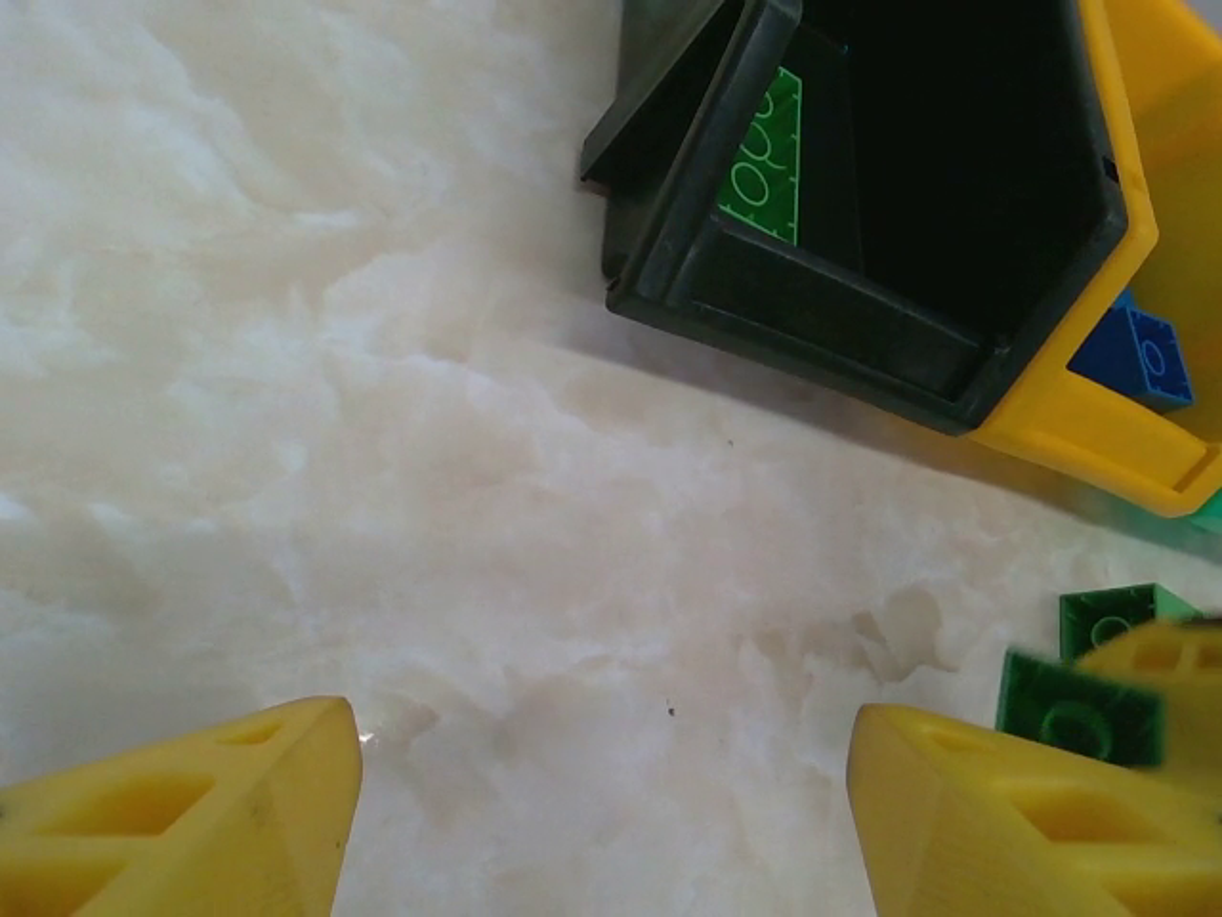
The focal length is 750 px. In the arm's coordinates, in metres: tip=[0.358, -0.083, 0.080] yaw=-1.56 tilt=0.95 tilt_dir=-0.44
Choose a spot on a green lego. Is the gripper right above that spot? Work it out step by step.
Green lego: at (764, 155)
Spot straight below the gripper: (428, 743)
Error right in the image ≈ 0.086 m
Error up in the image ≈ 0.173 m
Image right, in the arm's axes = (cos(yaw), sin(yaw)) = (cos(-1.56), sin(-1.56)) = (0.011, -1.000)
Image up, in the arm's axes = (-sin(yaw), cos(yaw)) = (1.000, 0.011)
Move = error right · image right + error up · image up = 0.086 · (0.011, -1.000) + 0.173 · (1.000, 0.011) = (0.174, -0.084) m
New position = tip + move = (0.358, -0.083) + (0.174, -0.084) = (0.532, -0.167) m
Length of the move = √(0.174² + (-0.084)²) = 0.193 m
Lined up (within 0.02 m)? 0.193 ≥ 0.02, so no
